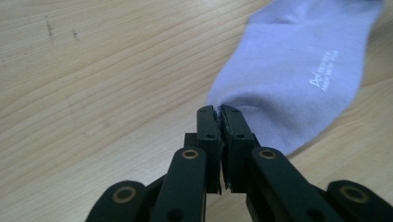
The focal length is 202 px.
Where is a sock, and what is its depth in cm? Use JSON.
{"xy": [298, 69], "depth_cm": 14.1}
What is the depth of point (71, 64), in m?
0.174
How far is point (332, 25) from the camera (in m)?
0.170
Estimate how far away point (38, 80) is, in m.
0.169
